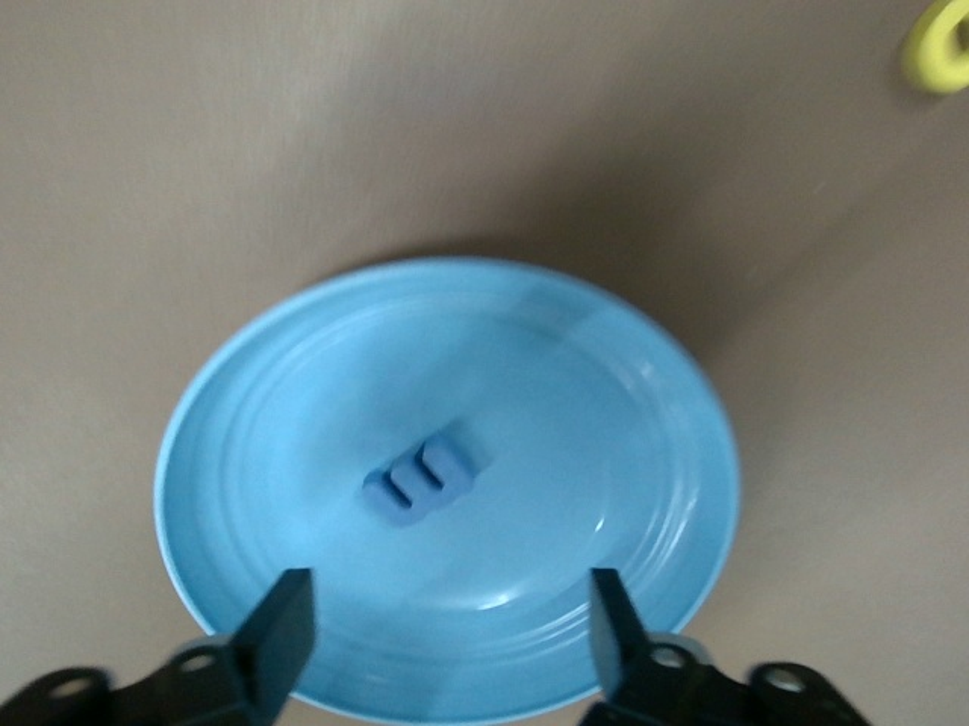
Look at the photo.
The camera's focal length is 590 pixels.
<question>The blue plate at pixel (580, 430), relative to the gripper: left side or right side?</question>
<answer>right</answer>
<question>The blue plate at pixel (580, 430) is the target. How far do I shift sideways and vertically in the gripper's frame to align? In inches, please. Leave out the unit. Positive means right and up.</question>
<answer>[1.7, 1.5]</answer>
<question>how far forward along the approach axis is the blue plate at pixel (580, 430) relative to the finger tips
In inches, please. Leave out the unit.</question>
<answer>1.8</answer>
